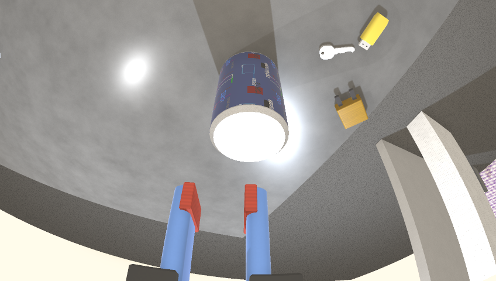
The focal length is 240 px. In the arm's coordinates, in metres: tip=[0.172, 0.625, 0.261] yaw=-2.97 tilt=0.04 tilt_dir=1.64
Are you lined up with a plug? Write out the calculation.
Plug: pixel (373, 31)
Going straight down, the gripper lands at: (237, 36)
Offset right in the picture ≈ 0.157 m
Offset up in the picture ≈ 0.028 m
Picture right, in the arm's axes = (cos(yaw), sin(yaw)) = (cos(-2.97), sin(-2.97)) = (-0.985, -0.171)
Picture up, in the arm's axes = (-sin(yaw), cos(yaw)) = (0.171, -0.985)
Move = offset right · picture right + offset up · picture up = 0.157 · (-0.985, -0.171) + 0.028 · (0.171, -0.985) = (-0.150, -0.054) m
Goal = tip + move = (0.172, 0.625) + (-0.150, -0.054) = (0.022, 0.571) m
Distance to move = √((-0.150)² + (-0.054)²) = 0.159 m
Lined up (within 0.02 m)? 0.159 ≥ 0.02, so no
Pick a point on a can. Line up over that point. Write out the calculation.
Can: pixel (249, 109)
Going straight down, the gripper lands at: (237, 36)
Offset right in the picture ≈ 0.015 m
Offset up in the picture ≈ -0.020 m
Picture right, in the arm's axes = (cos(yaw), sin(yaw)) = (cos(-2.97), sin(-2.97)) = (-0.985, -0.171)
Picture up, in the arm's axes = (-sin(yaw), cos(yaw)) = (0.171, -0.985)
Move = offset right · picture right + offset up · picture up = 0.015 · (-0.985, -0.171) + (-0.020) · (0.171, -0.985) = (-0.018, 0.017) m
Goal = tip + move = (0.172, 0.625) + (-0.018, 0.017) = (0.154, 0.642) m
Distance to move = √((-0.018)² + 0.017²) = 0.025 m
Lined up before the move (within 0.02 m)? 0.025 ≥ 0.02, so no
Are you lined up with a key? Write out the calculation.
Key: pixel (333, 51)
Going straight down, the gripper lands at: (237, 36)
Offset right in the picture ≈ 0.115 m
Offset up in the picture ≈ -0.009 m
Picture right, in the arm's axes = (cos(yaw), sin(yaw)) = (cos(-2.97), sin(-2.97)) = (-0.985, -0.171)
Picture up, in the arm's axes = (-sin(yaw), cos(yaw)) = (0.171, -0.985)
Move = offset right · picture right + offset up · picture up = 0.115 · (-0.985, -0.171) + (-0.009) · (0.171, -0.985) = (-0.115, -0.011) m
Goal = tip + move = (0.172, 0.625) + (-0.115, -0.011) = (0.057, 0.614) m
Distance to move = √((-0.115)² + (-0.011)²) = 0.116 m
Lined up (within 0.02 m)? 0.116 ≥ 0.02, so no
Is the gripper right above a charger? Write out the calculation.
Charger: pixel (351, 110)
Going straight down, the gripper lands at: (237, 36)
Offset right in the picture ≈ 0.160 m
Offset up in the picture ≈ -0.089 m
Picture right, in the arm's axes = (cos(yaw), sin(yaw)) = (cos(-2.97), sin(-2.97)) = (-0.985, -0.171)
Picture up, in the arm's axes = (-sin(yaw), cos(yaw)) = (0.171, -0.985)
Move = offset right · picture right + offset up · picture up = 0.160 · (-0.985, -0.171) + (-0.089) · (0.171, -0.985) = (-0.173, 0.060) m
Goal = tip + move = (0.172, 0.625) + (-0.173, 0.060) = (-0.001, 0.685) m
Distance to move = √((-0.173)² + 0.060²) = 0.183 m
Lined up (within 0.02 m)? 0.183 ≥ 0.02, so no
